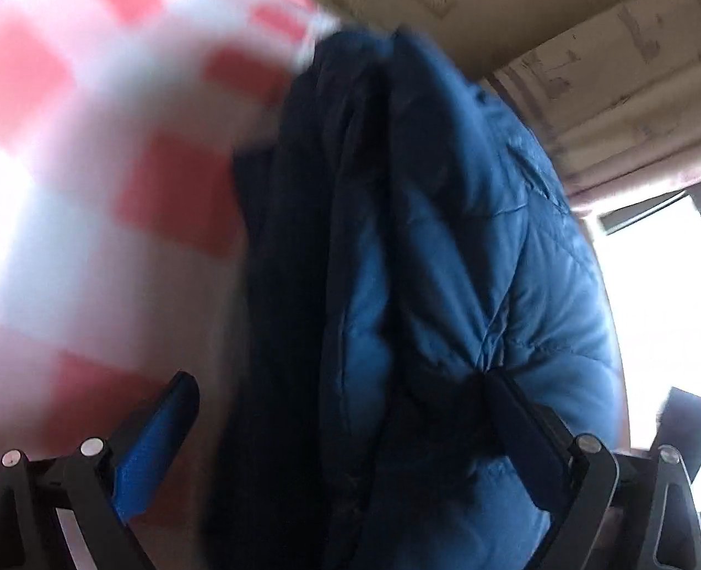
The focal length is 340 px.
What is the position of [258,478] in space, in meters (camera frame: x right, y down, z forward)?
(-0.031, 0.067, 0.101)

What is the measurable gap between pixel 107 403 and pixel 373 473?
0.089m

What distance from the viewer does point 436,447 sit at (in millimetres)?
93

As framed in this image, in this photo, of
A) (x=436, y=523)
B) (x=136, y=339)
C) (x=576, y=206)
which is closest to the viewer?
(x=436, y=523)

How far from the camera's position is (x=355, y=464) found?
9.2 cm

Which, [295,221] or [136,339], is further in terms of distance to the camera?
[295,221]

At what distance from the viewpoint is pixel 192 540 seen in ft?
0.280

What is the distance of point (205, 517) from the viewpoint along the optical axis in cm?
9.2

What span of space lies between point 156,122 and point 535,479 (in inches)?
7.93

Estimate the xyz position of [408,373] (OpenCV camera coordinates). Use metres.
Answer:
(0.018, 0.028, 0.103)

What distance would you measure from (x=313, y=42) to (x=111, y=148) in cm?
21.7

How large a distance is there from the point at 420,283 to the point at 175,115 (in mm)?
142

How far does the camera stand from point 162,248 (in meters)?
0.118

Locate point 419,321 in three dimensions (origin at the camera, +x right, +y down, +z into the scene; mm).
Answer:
(21, 11, 103)

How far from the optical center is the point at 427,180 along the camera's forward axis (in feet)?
0.355

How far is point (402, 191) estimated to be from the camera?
0.109m

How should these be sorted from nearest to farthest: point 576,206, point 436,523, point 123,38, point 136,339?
point 436,523
point 136,339
point 123,38
point 576,206

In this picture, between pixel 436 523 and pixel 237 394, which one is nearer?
pixel 436 523

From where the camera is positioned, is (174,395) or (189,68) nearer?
(174,395)

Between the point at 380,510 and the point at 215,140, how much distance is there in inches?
6.78

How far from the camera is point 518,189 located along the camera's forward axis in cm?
11.4

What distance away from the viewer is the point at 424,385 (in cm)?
10.1

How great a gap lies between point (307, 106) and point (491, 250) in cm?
10.9
